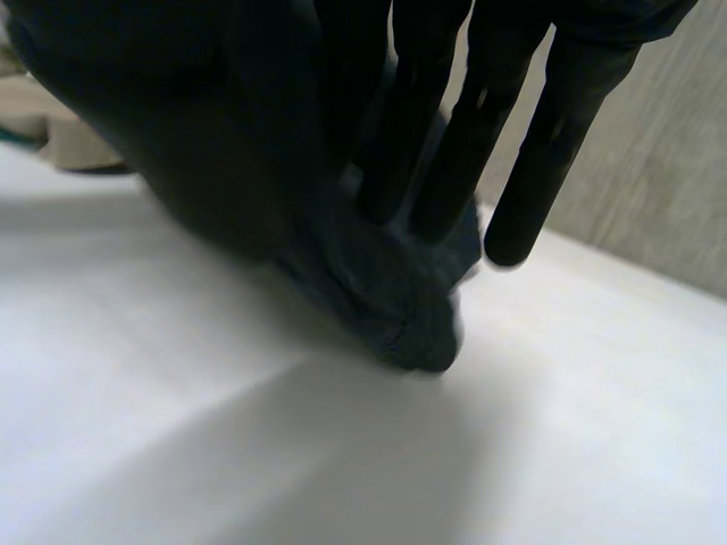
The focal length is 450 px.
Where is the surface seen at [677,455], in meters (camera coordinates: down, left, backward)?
(0.097, -0.165, -0.230)

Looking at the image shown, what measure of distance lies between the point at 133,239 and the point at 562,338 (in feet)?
0.97

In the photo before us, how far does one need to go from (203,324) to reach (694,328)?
402 mm

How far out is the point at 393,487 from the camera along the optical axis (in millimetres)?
177

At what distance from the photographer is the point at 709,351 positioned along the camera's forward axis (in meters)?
0.35

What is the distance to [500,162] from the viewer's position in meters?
0.62

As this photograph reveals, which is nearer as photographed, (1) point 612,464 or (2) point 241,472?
(2) point 241,472

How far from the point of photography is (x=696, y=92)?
475 millimetres

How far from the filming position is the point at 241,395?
200 millimetres

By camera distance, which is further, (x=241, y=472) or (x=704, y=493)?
(x=704, y=493)

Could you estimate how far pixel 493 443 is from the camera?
0.21 meters

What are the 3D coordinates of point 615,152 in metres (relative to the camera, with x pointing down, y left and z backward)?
(-0.139, -0.306, -0.532)

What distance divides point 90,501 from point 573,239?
1.889ft

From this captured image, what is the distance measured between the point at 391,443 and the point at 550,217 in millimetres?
483

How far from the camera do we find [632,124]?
0.52m

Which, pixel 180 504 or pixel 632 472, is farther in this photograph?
pixel 632 472

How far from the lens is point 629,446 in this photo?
22.8 cm

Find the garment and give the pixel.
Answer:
(398, 308)
